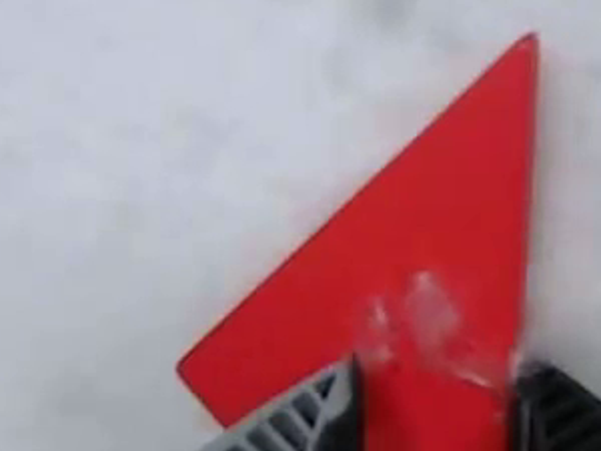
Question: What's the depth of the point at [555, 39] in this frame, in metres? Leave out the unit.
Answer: 0.105

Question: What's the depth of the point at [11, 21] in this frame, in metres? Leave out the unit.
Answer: 0.129

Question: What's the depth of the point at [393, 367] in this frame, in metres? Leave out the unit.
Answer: 0.117

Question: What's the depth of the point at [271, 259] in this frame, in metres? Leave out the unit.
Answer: 0.123

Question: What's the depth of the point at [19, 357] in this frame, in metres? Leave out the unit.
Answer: 0.140

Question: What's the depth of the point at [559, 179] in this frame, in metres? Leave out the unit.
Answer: 0.108

